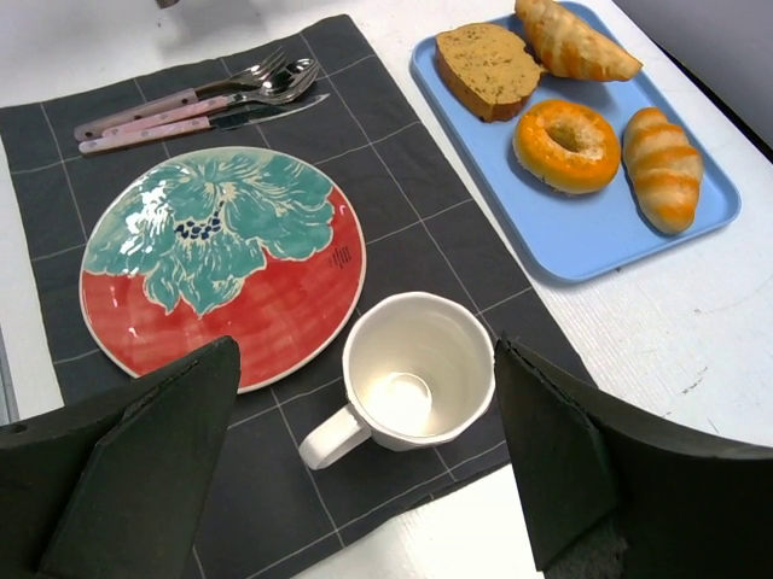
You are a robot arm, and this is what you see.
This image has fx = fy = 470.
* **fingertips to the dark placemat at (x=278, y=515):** 222 millimetres
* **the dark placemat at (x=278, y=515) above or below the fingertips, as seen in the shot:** below
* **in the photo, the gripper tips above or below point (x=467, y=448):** above
